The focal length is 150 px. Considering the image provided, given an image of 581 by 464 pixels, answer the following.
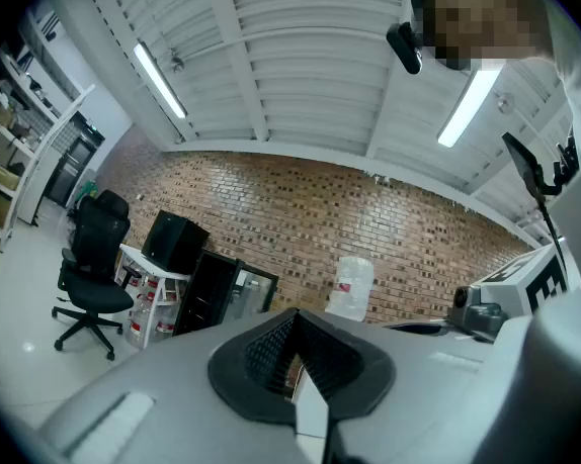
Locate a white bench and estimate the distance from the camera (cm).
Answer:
(174, 276), 100.6 cm

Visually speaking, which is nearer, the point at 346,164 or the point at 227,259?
the point at 227,259

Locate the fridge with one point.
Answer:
(213, 291)

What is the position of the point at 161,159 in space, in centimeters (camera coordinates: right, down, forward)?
(-242.0, -138.5, 223.7)

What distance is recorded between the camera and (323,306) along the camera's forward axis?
116.0cm

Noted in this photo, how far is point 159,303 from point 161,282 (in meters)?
0.176

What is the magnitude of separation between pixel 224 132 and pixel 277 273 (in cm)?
242.0

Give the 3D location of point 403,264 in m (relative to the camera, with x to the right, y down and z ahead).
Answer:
(1.042, 0.294, 1.196)

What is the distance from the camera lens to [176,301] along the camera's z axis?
1.092 metres

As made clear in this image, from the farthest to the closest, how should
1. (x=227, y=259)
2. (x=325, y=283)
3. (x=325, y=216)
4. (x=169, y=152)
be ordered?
(x=169, y=152) > (x=325, y=216) > (x=325, y=283) > (x=227, y=259)

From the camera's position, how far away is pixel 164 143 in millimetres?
2122

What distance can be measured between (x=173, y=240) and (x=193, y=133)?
2.381 meters

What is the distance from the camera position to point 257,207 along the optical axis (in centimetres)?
156.6

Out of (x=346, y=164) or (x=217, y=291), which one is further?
(x=346, y=164)

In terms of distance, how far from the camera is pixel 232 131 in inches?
84.87

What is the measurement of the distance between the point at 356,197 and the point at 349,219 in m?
0.278

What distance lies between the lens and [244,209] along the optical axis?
1.576 m

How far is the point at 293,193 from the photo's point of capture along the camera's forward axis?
158.0 cm

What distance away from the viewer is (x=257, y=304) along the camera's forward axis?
107.2 cm
